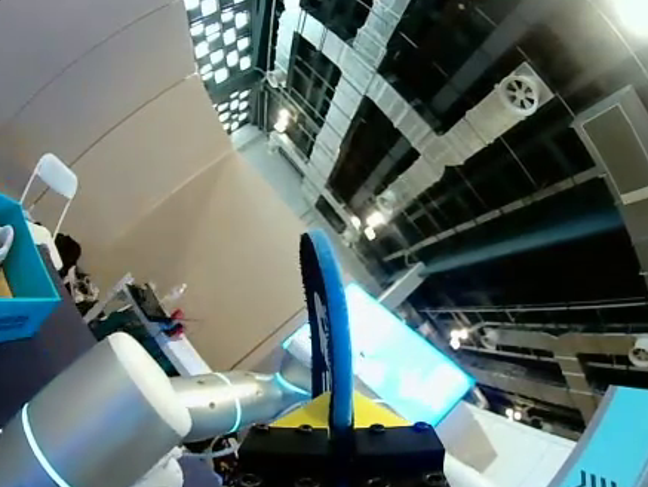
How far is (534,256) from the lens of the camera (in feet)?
17.294

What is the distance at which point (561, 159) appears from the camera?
4289 millimetres

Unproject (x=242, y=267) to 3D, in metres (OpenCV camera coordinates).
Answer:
(-0.609, 0.175, 2.283)

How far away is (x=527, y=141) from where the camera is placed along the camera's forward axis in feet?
15.347

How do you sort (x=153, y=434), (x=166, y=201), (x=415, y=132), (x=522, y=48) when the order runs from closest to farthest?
1. (x=153, y=434)
2. (x=166, y=201)
3. (x=522, y=48)
4. (x=415, y=132)

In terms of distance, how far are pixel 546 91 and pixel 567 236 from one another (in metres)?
2.553

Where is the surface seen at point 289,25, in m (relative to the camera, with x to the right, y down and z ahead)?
(-0.800, -4.648, 5.495)

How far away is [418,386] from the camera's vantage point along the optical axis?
1.515m

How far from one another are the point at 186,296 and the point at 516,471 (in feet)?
10.684

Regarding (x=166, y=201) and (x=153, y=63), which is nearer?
(x=153, y=63)

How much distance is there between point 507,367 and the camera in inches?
281.64

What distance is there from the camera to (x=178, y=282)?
220.7 cm

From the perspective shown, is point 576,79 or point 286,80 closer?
point 576,79

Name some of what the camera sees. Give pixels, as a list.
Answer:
- insole (326, 340)

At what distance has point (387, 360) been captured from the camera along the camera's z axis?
167.1 cm

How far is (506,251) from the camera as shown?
5.439 m

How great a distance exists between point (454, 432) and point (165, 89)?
3.481 m

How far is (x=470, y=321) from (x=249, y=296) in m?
7.403
